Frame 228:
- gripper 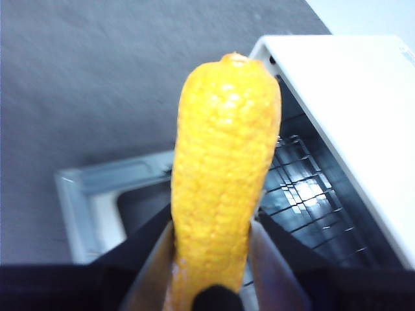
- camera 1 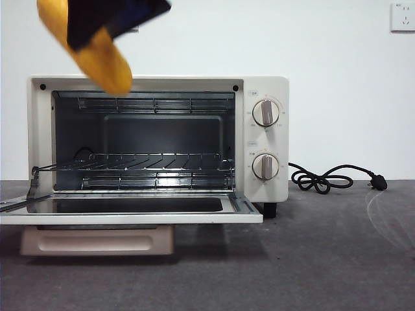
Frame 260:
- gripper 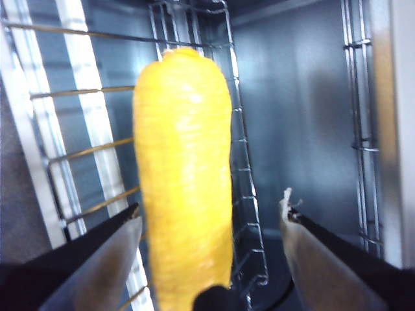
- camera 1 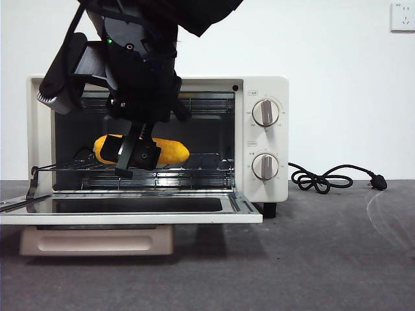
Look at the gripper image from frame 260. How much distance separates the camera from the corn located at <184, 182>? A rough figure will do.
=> 13 centimetres
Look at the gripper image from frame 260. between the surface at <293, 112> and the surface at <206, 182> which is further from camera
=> the surface at <293, 112>
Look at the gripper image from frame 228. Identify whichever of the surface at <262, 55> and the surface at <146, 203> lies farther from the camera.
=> the surface at <146, 203>
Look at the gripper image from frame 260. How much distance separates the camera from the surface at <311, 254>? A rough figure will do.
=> 10 centimetres
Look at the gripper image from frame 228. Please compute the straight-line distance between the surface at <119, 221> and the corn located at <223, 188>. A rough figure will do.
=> 25 centimetres
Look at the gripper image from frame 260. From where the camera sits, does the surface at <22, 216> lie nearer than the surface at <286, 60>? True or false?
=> true
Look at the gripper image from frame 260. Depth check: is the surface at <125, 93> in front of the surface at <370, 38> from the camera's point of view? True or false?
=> false
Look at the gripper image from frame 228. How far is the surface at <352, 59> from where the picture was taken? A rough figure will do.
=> 30 centimetres
